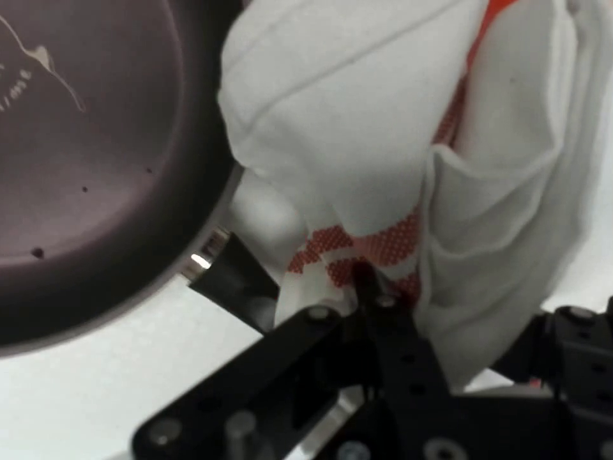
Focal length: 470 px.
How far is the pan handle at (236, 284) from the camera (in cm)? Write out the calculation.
Physical span ≈ 3.6 cm
Endpoints: (221, 307), (254, 257)
Apparent span = √((254 − 221)² + (307 − 257)²) = 60 px
Distance from the camera = focal length × physical span ÷ apparent span = 470 × 3.6 ÷ 60 = 28.2 cm
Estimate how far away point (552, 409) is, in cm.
8.9
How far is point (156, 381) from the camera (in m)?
0.347
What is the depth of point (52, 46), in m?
0.273
